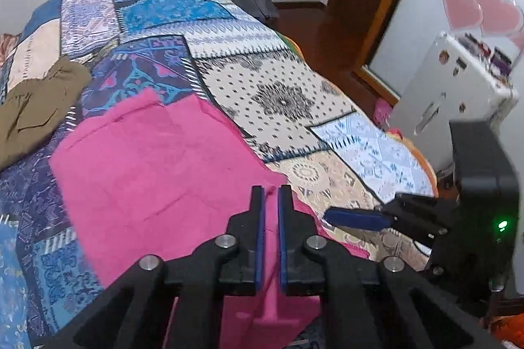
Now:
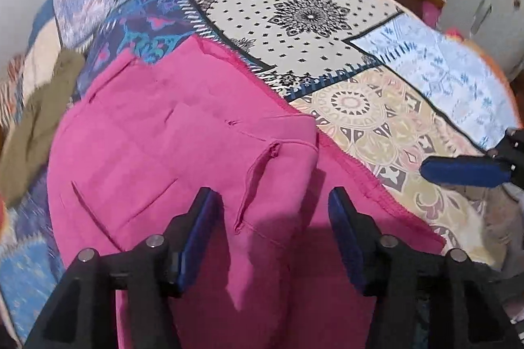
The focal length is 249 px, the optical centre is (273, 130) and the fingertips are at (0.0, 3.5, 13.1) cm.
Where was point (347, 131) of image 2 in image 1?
[302, 189]
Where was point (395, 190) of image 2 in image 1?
[330, 230]
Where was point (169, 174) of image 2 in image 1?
[183, 189]
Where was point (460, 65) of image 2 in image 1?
[392, 157]
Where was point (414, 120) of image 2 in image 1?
[349, 190]
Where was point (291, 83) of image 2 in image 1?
[266, 151]
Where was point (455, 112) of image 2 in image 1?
[382, 190]
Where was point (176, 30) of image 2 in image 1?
[177, 83]
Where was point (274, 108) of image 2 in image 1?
[257, 166]
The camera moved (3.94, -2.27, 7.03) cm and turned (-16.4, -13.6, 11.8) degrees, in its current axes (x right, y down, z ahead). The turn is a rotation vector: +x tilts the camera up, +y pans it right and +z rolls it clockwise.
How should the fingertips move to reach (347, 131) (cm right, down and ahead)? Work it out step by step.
Match in image 1: (302, 189)
Lens distortion: too large to triangulate
Depth by eye ≈ 15.8 cm
Right of the camera = (x - centre x) × depth / focal length = (347 - 273) × 15.8 / 249 = 4.7 cm
Down from the camera = (y - centre y) × depth / focal length = (131 - 130) × 15.8 / 249 = 0.1 cm
Offset = (right, down, depth) - fingertips = (4.7, 0.1, 15.8) - (0.0, 3.5, 13.1) = (4.7, -3.4, 2.7) cm
Between the fingers? no
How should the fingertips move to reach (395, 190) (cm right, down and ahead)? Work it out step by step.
Match in image 1: (330, 230)
Lens distortion: noticeable, but triangulation still works here
Corrected for the turn = (330, 230) rotated by (16.4, 13.6, -11.8) degrees = (404, 139)
Parallax in y = 139 - 190 = -51 px
Pixels from centre = 139 - 130 = 9 px
Depth = (focal length × move down - pixels from centre × move ahead) / parallax = (249 × (-2.27) - 9 × 7.03) / (-51) = (-565.23 - 63.27) / (-51) = -628.5 / (-51) = 12.3 cm
Right of the camera ≈ 6.7 cm
Down from the camera ≈ 3.3 cm
Offset = (right, down, depth) - fingertips = (6.7, 3.3, 12.3) - (0.0, 3.5, 13.1) = (6.7, -0.2, -0.8) cm
Between the fingers? no
